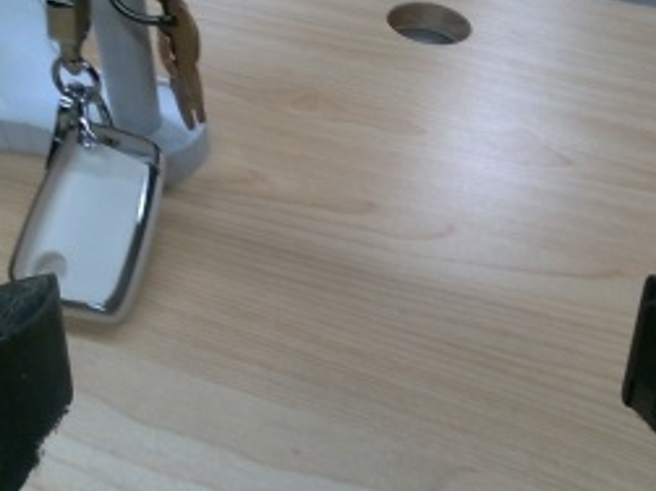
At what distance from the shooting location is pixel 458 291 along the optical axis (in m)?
0.209

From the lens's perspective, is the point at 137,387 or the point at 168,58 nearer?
the point at 137,387

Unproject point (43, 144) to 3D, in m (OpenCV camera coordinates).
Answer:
(-0.118, -0.042, 0.229)

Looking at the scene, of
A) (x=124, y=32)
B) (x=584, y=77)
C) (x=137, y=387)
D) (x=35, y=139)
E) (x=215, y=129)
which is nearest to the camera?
(x=137, y=387)

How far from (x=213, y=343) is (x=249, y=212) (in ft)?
0.198

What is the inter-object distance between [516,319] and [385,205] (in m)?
0.068

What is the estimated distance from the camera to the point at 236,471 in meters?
0.158

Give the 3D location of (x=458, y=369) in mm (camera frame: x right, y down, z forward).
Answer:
(43, 41, 188)

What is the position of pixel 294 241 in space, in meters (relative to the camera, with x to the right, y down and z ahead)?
(-0.013, -0.001, 0.217)

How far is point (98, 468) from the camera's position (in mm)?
154

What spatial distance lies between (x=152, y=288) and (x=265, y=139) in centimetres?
9.2

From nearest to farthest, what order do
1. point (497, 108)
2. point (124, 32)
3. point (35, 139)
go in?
point (124, 32) → point (35, 139) → point (497, 108)

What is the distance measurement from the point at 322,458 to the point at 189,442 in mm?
39

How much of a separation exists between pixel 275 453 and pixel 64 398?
0.300ft

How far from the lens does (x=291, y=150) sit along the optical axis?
25.1 centimetres

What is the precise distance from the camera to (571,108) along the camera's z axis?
29.4 cm

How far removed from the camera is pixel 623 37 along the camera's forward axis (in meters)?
0.350

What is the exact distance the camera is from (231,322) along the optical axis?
190 mm

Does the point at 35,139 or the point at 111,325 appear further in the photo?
the point at 35,139

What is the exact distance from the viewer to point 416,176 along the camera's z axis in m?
0.249

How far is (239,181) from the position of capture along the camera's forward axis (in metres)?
0.235

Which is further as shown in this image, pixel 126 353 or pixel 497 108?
pixel 497 108

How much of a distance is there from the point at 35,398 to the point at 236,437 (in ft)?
0.319
